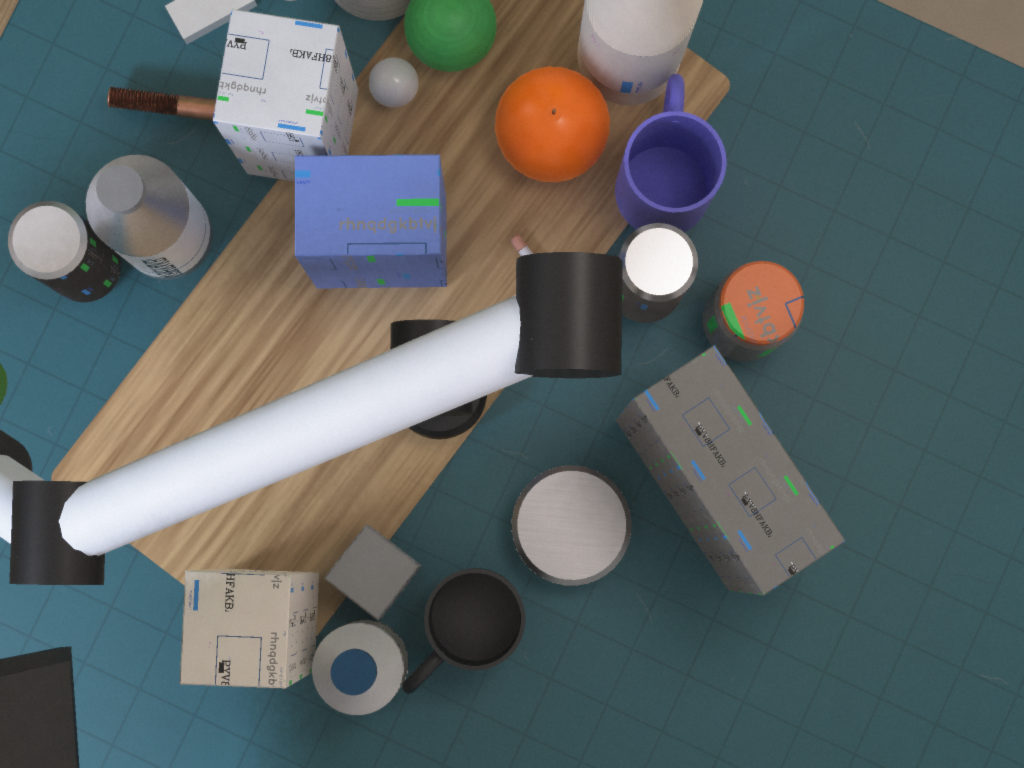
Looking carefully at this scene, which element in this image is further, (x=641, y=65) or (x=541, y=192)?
(x=541, y=192)

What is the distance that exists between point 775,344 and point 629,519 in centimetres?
16.4

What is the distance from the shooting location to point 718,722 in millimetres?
1501

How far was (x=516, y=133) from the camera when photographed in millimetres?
1466

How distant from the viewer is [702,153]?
4.884 ft

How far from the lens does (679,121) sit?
143.8cm

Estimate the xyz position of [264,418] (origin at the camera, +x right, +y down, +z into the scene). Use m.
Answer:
(-0.130, 0.018, 1.094)

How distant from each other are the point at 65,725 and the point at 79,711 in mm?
179

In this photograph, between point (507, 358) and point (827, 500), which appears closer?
point (507, 358)

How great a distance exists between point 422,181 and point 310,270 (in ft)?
0.380

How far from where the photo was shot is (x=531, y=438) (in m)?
1.517

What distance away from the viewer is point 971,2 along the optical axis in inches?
76.27

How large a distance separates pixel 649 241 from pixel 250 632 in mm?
369

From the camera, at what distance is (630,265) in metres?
1.393

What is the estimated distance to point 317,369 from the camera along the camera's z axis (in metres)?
1.517

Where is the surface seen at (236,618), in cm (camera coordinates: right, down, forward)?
(-17.1, 14.5, 129.6)

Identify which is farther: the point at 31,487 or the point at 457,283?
the point at 457,283
